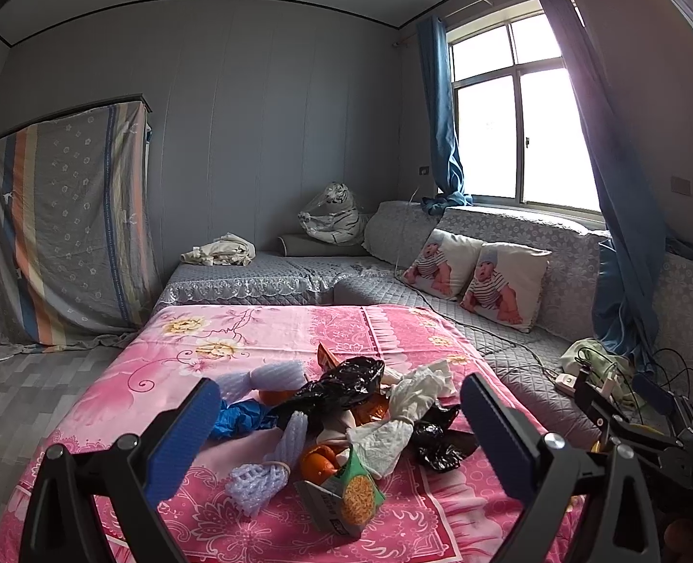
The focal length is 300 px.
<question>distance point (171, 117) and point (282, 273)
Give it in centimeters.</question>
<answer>approx. 167.3 cm</answer>
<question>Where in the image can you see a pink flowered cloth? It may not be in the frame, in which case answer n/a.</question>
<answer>(253, 537)</answer>
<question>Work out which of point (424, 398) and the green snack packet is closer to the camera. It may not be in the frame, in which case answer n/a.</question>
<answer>the green snack packet</answer>
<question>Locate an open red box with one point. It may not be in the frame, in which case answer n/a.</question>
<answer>n/a</answer>
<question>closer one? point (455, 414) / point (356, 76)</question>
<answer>point (455, 414)</answer>
